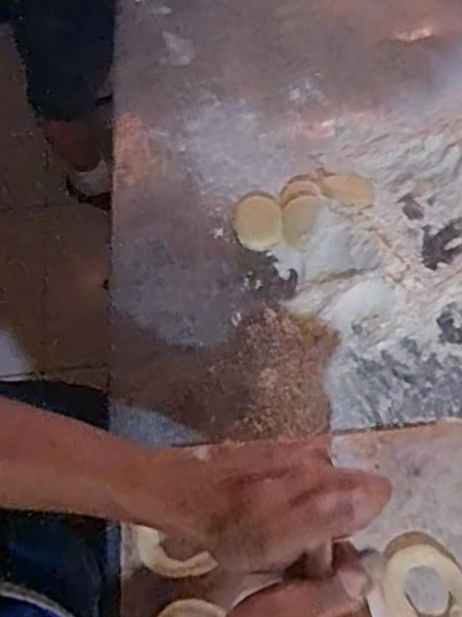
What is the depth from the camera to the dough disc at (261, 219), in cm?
56.4
